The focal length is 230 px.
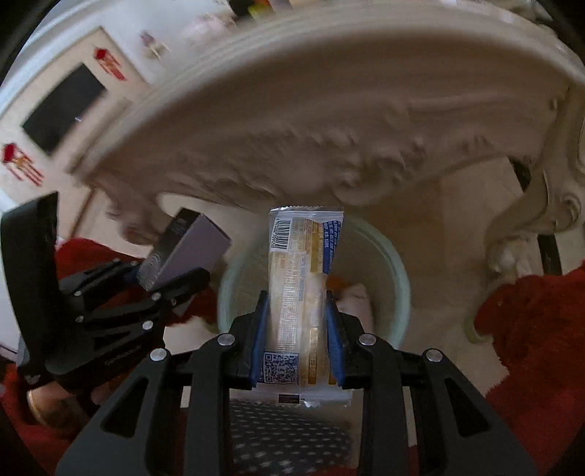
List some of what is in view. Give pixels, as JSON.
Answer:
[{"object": "clear snack wrapper", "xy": [302, 278]}, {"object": "dotted dark garment", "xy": [285, 436]}, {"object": "wall television", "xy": [62, 110]}]

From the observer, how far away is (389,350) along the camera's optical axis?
0.068m

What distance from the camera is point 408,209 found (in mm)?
508

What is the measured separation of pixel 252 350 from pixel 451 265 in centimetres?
49.9

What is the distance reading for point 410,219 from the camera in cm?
49.7

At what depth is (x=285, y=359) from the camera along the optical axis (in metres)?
0.095

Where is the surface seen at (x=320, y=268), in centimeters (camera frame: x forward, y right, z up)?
(11.7, 1.3, -1.5)

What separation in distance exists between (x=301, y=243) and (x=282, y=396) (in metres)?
0.081

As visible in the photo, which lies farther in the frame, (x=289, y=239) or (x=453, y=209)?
(x=453, y=209)

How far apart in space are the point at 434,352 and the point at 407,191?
1.812ft

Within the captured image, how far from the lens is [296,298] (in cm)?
11.0

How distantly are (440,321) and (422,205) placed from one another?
28.4 cm

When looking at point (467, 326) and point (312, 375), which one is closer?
point (312, 375)

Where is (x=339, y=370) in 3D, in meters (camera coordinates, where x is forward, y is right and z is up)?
(0.067, 0.015, -0.044)

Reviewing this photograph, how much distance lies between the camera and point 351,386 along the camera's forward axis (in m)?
0.063

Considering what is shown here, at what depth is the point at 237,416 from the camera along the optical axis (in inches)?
10.39

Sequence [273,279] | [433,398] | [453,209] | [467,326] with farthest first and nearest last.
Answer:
[453,209] > [467,326] > [273,279] > [433,398]

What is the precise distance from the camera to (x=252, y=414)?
28.4 centimetres
